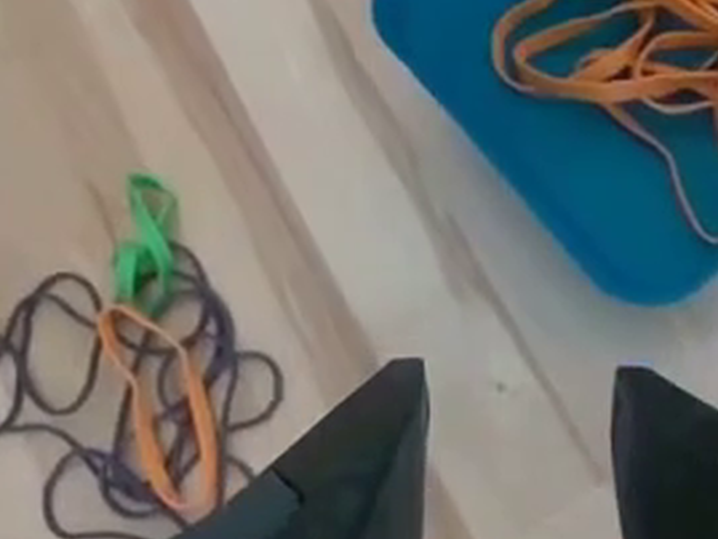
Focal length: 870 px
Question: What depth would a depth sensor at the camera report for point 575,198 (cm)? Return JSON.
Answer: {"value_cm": 28.0}

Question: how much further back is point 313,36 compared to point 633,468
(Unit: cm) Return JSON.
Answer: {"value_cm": 23.6}

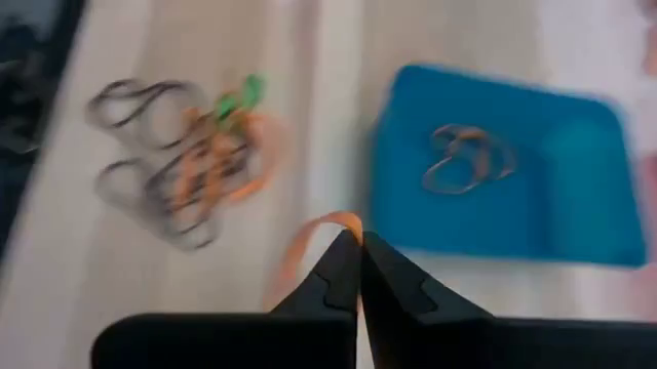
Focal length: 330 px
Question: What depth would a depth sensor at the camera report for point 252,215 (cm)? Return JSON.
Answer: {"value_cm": 24.2}

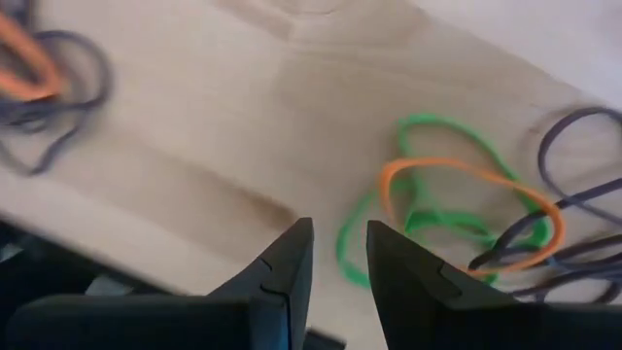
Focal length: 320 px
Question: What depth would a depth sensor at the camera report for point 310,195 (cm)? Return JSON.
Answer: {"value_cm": 14.1}

